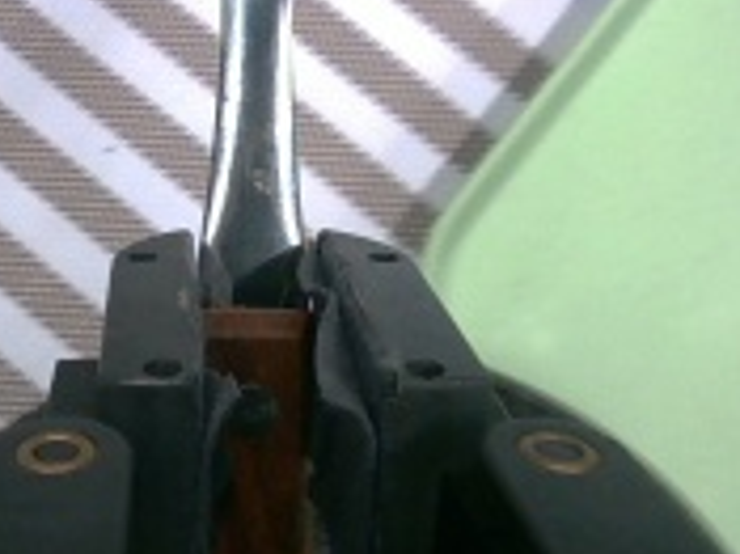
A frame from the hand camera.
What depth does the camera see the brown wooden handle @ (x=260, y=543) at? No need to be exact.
4 inches
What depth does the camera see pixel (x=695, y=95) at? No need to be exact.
9 inches
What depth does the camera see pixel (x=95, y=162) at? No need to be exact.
8 inches
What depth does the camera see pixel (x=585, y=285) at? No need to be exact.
9 inches
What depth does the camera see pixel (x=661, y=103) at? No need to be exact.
9 inches
